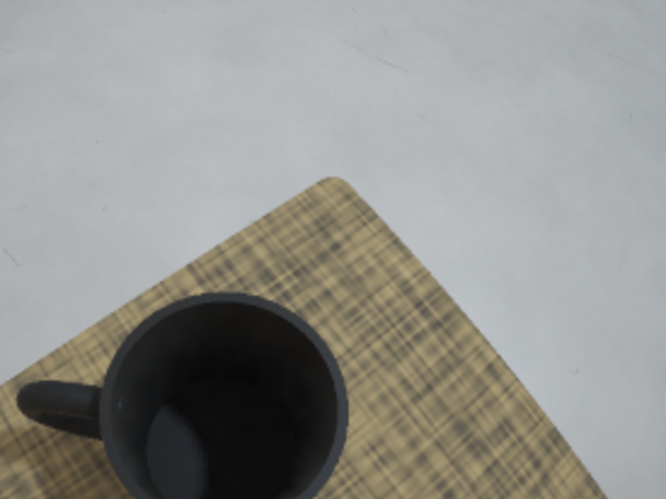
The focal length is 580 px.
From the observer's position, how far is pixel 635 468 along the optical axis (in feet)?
0.839

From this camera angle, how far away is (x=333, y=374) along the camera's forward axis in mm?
155

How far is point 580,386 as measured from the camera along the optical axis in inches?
10.63

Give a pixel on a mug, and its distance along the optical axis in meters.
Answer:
(211, 413), 0.226 meters

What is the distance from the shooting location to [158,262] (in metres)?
0.258

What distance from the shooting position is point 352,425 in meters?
0.239

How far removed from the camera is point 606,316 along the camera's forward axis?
0.292 metres

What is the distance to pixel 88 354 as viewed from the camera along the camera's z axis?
23.0 centimetres
